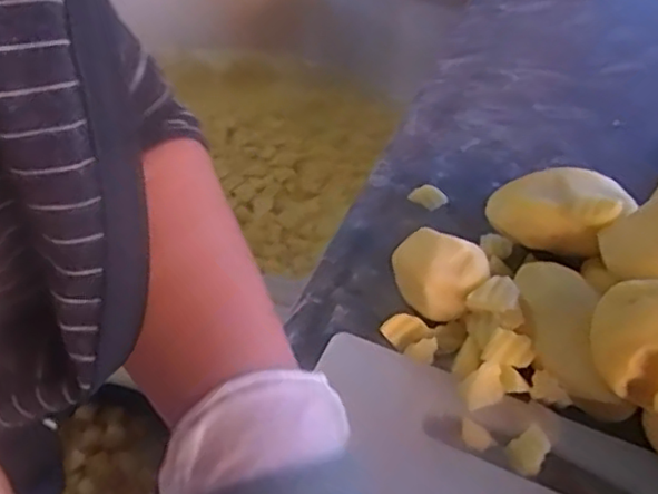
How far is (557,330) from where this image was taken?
0.438m

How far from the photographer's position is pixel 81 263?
20.0 centimetres

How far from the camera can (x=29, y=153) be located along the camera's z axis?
0.594ft

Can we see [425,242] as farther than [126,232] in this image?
Yes

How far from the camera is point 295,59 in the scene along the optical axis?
1.484m

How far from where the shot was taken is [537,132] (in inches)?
24.40

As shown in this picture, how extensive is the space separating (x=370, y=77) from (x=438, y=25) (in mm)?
205

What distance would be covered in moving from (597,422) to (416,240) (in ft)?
0.483

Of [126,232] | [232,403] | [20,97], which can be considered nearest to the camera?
[20,97]

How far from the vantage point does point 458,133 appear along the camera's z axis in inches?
24.42

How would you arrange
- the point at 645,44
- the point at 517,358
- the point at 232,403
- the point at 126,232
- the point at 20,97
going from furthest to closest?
the point at 645,44 → the point at 517,358 → the point at 232,403 → the point at 126,232 → the point at 20,97

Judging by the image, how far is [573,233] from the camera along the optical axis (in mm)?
481

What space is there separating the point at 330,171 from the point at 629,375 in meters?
0.863

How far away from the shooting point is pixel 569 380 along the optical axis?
1.399 ft

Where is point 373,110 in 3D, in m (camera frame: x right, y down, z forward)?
(0.082, -0.261, 1.362)

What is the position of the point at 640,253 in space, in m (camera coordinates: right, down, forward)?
(0.184, 0.002, 0.450)

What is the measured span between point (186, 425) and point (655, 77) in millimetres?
585

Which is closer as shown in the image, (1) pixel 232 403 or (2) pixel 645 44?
(1) pixel 232 403

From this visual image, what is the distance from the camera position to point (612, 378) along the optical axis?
1.320 feet

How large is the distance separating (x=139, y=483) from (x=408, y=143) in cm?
55.1

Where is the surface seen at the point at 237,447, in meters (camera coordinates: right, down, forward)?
(-0.032, 0.067, 0.248)

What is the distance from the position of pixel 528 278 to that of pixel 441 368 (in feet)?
0.259

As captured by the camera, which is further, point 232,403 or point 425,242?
point 425,242
